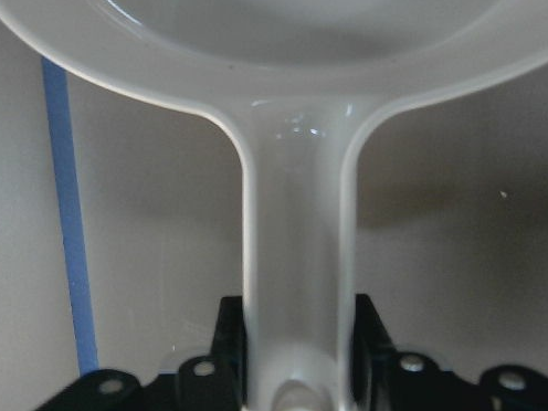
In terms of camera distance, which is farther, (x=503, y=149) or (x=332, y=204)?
(x=503, y=149)

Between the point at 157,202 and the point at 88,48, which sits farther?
the point at 157,202

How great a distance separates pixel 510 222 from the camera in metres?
0.20

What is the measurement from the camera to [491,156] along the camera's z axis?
0.648 feet

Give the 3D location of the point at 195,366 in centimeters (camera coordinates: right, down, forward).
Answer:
(-1.7, 3.4, 10.8)

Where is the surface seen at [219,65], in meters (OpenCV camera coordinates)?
(-0.020, -0.051, 0.187)

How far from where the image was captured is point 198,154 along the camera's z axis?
8.14 inches

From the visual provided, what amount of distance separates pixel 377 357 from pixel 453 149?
10.6cm

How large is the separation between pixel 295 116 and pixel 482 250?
0.347ft

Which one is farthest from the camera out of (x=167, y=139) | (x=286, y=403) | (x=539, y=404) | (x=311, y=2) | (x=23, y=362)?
(x=23, y=362)

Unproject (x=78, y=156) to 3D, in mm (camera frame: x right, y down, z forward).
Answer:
(-81, -20, 212)

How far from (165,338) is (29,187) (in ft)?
0.29

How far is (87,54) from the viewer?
0.16m

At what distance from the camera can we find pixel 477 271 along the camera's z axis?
0.21 m

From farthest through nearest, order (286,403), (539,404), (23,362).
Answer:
1. (23,362)
2. (286,403)
3. (539,404)

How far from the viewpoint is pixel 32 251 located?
225mm

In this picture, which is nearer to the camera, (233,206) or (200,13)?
(200,13)

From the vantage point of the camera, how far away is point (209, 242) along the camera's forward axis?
21.6 cm

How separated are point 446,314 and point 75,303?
16.0 centimetres

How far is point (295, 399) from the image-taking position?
0.15m

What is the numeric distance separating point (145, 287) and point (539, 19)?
17.8 centimetres

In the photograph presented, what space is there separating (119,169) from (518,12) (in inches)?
6.18

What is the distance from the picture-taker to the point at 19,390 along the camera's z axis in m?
0.24
